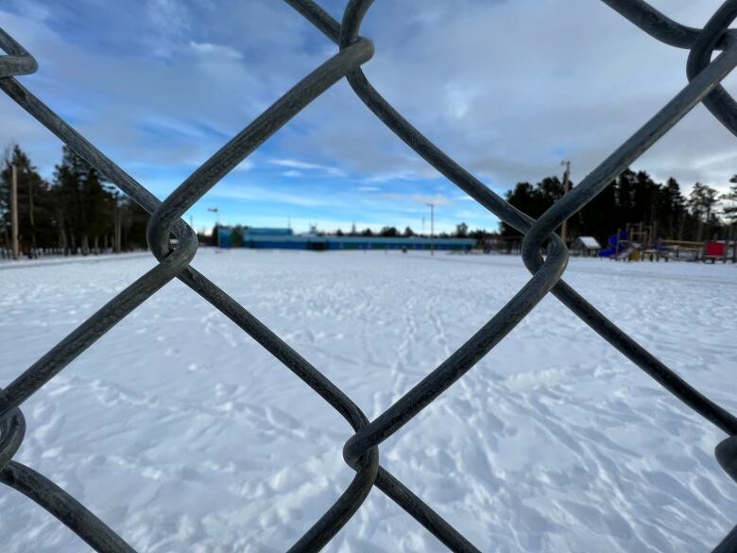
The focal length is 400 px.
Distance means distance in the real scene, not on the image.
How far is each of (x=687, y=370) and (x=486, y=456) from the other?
8.17 feet

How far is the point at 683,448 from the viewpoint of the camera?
2.13m

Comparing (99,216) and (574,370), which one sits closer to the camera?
(574,370)

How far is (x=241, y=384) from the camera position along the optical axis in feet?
10.1

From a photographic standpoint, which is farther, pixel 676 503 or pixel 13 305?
pixel 13 305

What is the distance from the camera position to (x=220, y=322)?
5.29 m

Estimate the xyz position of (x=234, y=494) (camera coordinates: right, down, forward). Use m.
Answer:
(-0.60, 0.97, 1.76)

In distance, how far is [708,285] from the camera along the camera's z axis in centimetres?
978

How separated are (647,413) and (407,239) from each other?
62.3m

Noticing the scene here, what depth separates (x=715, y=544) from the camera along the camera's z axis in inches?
58.7

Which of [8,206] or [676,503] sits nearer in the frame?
[676,503]

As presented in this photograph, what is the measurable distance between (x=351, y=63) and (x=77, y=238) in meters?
49.9

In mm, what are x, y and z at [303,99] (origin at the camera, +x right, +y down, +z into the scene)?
(-76, -207, 463)

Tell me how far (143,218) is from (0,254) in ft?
76.1

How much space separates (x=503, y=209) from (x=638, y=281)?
1268cm

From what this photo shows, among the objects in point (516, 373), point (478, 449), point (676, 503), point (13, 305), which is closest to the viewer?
point (676, 503)

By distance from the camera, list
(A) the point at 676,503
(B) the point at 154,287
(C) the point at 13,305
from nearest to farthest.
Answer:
(B) the point at 154,287 < (A) the point at 676,503 < (C) the point at 13,305

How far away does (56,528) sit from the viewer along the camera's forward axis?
1527mm

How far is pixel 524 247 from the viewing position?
0.48 metres

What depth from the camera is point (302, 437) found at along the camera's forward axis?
228cm

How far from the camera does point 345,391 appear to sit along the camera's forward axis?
2980 mm

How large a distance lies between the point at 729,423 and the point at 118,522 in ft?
6.53

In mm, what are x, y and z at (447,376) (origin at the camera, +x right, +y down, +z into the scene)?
(96, 122, 482)
